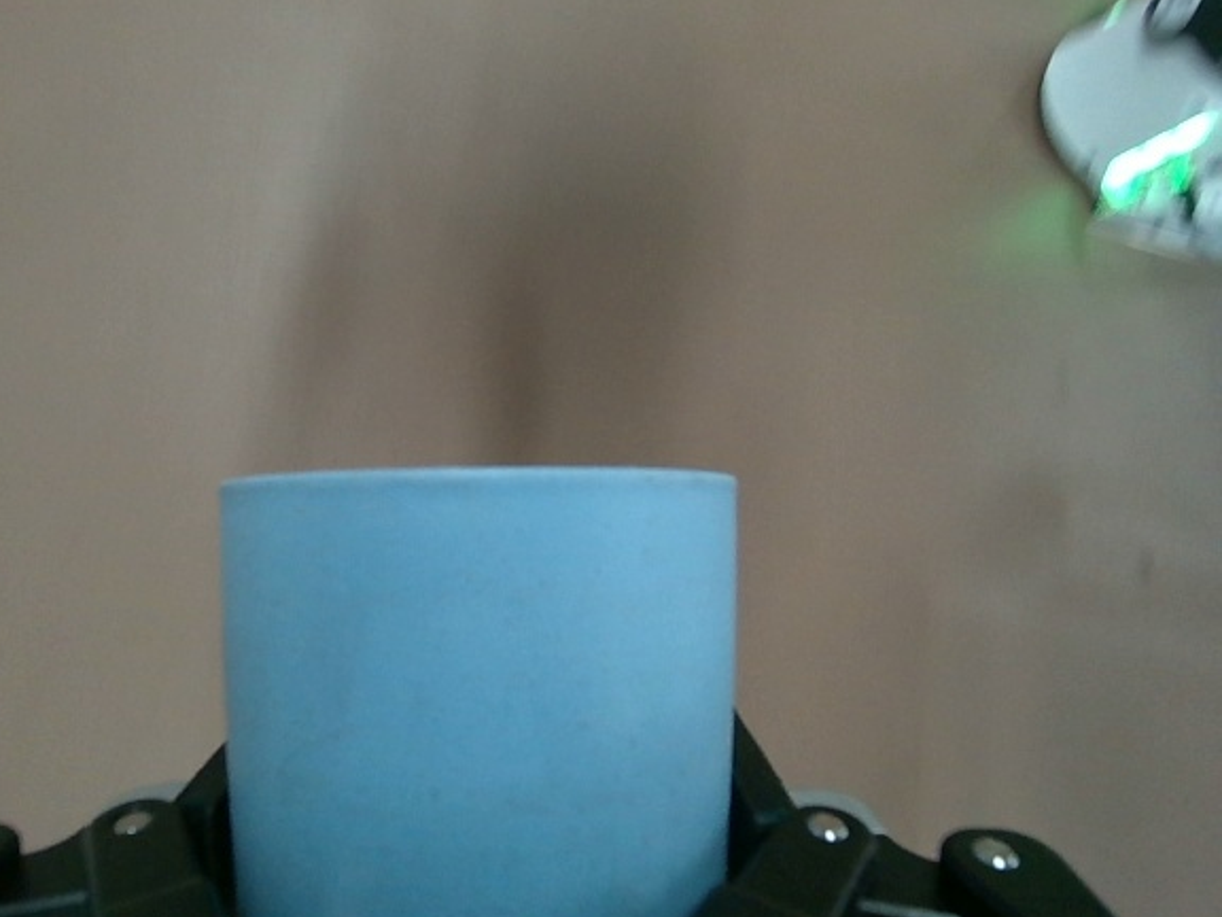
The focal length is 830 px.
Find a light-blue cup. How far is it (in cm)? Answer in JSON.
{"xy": [480, 659], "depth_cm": 10.2}
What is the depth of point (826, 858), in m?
0.10
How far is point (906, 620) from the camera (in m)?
0.56
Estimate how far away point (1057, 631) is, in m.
0.58
